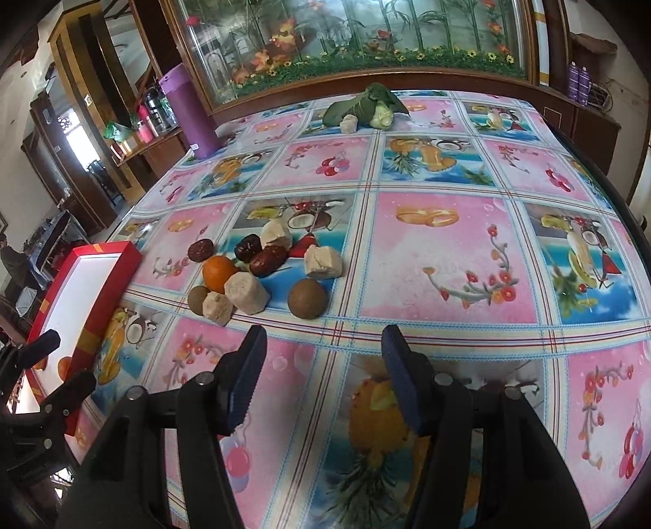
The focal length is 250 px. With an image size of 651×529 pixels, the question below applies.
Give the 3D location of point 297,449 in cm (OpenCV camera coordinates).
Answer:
(-1.3, 9.7, 10.8)

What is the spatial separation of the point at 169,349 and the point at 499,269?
25.9cm

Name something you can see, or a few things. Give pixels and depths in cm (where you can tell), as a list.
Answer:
- tray [101, 293]
- purple flask [188, 118]: 38.5 cm
- lone brown round fruit [307, 298]: 14.9 cm

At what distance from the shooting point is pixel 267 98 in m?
1.073

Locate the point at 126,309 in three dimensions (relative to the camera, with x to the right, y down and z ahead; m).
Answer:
(-0.217, 0.046, 0.212)

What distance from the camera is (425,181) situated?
0.731 feet

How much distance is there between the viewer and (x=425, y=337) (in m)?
0.134

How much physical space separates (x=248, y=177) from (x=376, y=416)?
314 millimetres

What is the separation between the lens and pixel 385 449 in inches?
3.91

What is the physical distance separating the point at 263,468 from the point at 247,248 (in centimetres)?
16.2

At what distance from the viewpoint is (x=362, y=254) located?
18.4 cm

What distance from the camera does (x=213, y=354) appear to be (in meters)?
0.158

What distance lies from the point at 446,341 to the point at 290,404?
9.7 centimetres

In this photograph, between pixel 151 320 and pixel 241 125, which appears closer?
pixel 151 320

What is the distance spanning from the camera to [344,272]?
17.8 centimetres

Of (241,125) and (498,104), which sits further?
(241,125)

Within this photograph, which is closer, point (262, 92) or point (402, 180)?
point (402, 180)

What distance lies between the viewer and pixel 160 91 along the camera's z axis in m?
1.147
